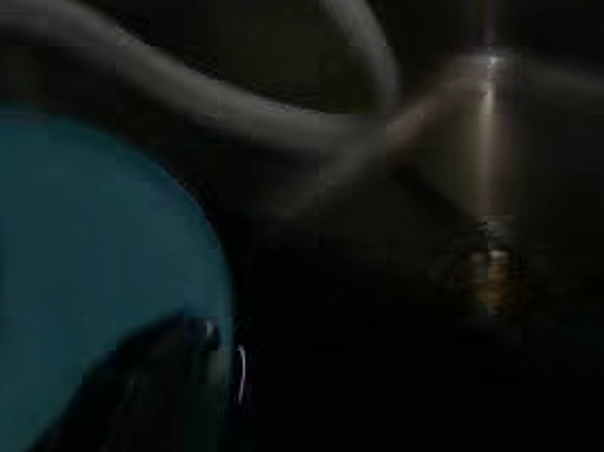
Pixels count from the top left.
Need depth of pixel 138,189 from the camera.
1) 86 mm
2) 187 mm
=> 2) 187 mm
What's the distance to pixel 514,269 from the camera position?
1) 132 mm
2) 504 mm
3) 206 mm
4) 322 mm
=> 2) 504 mm
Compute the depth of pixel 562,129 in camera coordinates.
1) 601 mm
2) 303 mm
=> 1) 601 mm
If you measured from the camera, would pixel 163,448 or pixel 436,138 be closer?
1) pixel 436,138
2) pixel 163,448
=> 2) pixel 163,448
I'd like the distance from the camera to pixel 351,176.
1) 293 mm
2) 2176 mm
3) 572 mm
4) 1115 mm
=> 3) 572 mm
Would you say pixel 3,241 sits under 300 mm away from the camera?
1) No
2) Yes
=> 2) Yes
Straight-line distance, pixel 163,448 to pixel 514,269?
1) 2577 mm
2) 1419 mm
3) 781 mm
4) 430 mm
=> 4) 430 mm
